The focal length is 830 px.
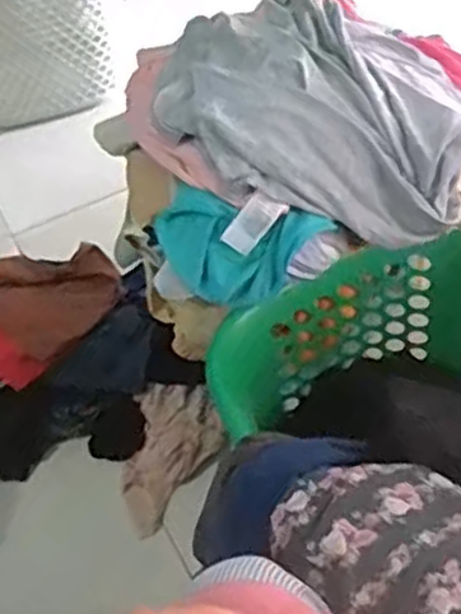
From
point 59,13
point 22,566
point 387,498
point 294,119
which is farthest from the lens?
point 59,13

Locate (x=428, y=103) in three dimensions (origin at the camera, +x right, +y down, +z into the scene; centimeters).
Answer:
(19.8, -20.3, 81.2)

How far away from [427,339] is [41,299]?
543mm

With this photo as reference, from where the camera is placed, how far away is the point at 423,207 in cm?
81.8

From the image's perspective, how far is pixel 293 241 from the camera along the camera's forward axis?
809mm

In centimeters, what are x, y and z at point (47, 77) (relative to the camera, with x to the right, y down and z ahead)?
(-36.6, -46.1, 165.6)

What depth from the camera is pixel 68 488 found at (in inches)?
47.99

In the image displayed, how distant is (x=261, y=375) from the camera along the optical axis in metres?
0.924

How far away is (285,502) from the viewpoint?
0.685 m

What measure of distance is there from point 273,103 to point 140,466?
2.047 feet

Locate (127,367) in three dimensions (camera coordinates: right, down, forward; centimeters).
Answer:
(-14.9, 8.7, 124.6)

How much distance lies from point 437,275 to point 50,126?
0.991m

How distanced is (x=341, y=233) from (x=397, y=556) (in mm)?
321

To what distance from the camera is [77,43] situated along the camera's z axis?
1615mm

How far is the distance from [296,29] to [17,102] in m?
0.990

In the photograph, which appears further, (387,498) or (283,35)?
(283,35)

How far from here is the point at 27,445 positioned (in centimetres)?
122.4

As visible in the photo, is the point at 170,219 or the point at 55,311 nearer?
the point at 170,219

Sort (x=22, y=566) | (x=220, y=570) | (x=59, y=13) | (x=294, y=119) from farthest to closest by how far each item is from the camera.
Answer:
1. (x=59, y=13)
2. (x=22, y=566)
3. (x=294, y=119)
4. (x=220, y=570)

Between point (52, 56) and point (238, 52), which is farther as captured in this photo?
point (52, 56)

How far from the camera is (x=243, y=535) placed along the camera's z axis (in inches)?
29.77

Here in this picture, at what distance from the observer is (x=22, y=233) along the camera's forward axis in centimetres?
157.7

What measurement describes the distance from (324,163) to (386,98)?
0.096 metres
